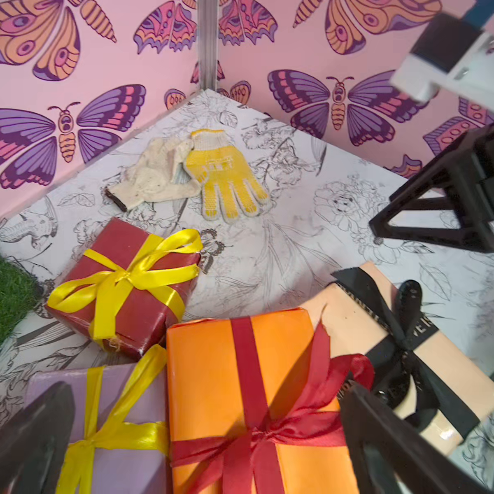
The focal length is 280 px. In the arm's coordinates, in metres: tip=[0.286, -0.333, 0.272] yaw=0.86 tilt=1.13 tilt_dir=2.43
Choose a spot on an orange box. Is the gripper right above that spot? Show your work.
Orange box: at (206, 402)
Where the gripper would land: (210, 440)
Gap right in the picture ≈ -0.002 m
Gap up in the picture ≈ 0.024 m
Picture right, in the arm's axes = (cos(yaw), sin(yaw)) = (cos(0.86), sin(0.86)) = (0.652, 0.758)
Picture up, in the arm's axes = (-sin(yaw), cos(yaw)) = (-0.758, 0.652)
Move = gap right · picture right + gap up · picture up = -0.002 · (0.652, 0.758) + 0.024 · (-0.758, 0.652) = (-0.019, 0.014) m
Target = tip + move = (0.286, -0.333) + (-0.019, 0.014) = (0.267, -0.319) m
Length of the move = √((-0.019)² + 0.014²) = 0.024 m
Lined up (within 0.02 m)? 0.024 ≥ 0.02, so no
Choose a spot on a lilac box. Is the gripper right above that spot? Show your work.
Lilac box: at (127, 470)
Where the gripper would land: (210, 440)
Gap right in the picture ≈ -0.067 m
Gap up in the picture ≈ -0.017 m
Picture right, in the arm's axes = (cos(yaw), sin(yaw)) = (cos(0.86), sin(0.86)) = (0.652, 0.758)
Picture up, in the arm's axes = (-sin(yaw), cos(yaw)) = (-0.758, 0.652)
Move = gap right · picture right + gap up · picture up = -0.067 · (0.652, 0.758) + (-0.017) · (-0.758, 0.652) = (-0.031, -0.062) m
Target = tip + move = (0.286, -0.333) + (-0.031, -0.062) = (0.255, -0.395) m
Length of the move = √((-0.031)² + (-0.062)²) = 0.069 m
Lined up (within 0.02 m)? 0.069 ≥ 0.02, so no
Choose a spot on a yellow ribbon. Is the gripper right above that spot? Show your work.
Yellow ribbon: at (105, 287)
Where the gripper would land: (210, 440)
Gap right in the picture ≈ -0.119 m
Gap up in the picture ≈ 0.139 m
Picture right, in the arm's axes = (cos(yaw), sin(yaw)) = (cos(0.86), sin(0.86)) = (0.652, 0.758)
Picture up, in the arm's axes = (-sin(yaw), cos(yaw)) = (-0.758, 0.652)
Move = gap right · picture right + gap up · picture up = -0.119 · (0.652, 0.758) + 0.139 · (-0.758, 0.652) = (-0.183, 0.000) m
Target = tip + move = (0.286, -0.333) + (-0.183, 0.000) = (0.103, -0.333) m
Length of the move = √((-0.183)² + 0.000²) = 0.183 m
Lined up (within 0.02 m)? 0.183 ≥ 0.02, so no
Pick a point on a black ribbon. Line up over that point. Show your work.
Black ribbon: at (409, 328)
Where the gripper would land: (210, 440)
Gap right in the picture ≈ 0.218 m
Gap up in the picture ≈ 0.096 m
Picture right, in the arm's axes = (cos(yaw), sin(yaw)) = (cos(0.86), sin(0.86)) = (0.652, 0.758)
Picture up, in the arm's axes = (-sin(yaw), cos(yaw)) = (-0.758, 0.652)
Move = gap right · picture right + gap up · picture up = 0.218 · (0.652, 0.758) + 0.096 · (-0.758, 0.652) = (0.069, 0.228) m
Target = tip + move = (0.286, -0.333) + (0.069, 0.228) = (0.355, -0.105) m
Length of the move = √(0.069² + 0.228²) = 0.238 m
Lined up before moving (within 0.02 m)? 0.238 ≥ 0.02, so no
